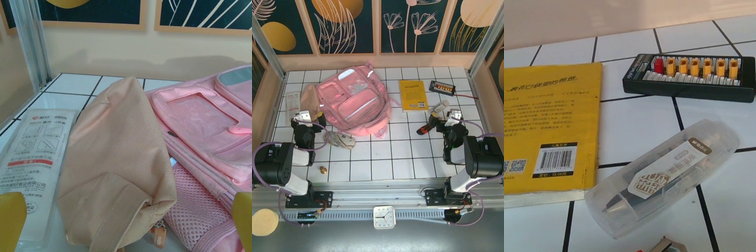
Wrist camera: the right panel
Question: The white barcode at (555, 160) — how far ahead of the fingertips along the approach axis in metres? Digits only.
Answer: 0.130

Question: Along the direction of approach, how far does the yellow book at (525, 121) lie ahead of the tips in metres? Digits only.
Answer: 0.188

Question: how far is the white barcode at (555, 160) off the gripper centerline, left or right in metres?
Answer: 0.063 to the left

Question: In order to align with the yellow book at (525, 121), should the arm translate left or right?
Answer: left

